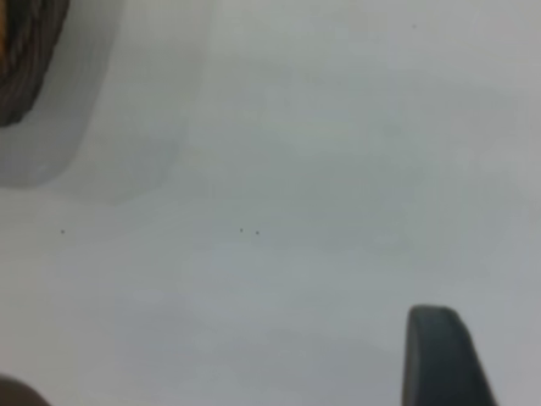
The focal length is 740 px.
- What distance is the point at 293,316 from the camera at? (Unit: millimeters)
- roughly 429 mm
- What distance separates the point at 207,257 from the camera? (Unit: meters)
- roughly 0.440 m
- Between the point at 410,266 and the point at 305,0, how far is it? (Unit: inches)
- roughly 8.0 in
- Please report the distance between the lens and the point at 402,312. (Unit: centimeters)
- roughly 43.3 cm
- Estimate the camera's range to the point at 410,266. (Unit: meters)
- roughly 0.444 m
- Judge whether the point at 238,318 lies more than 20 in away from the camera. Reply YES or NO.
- NO
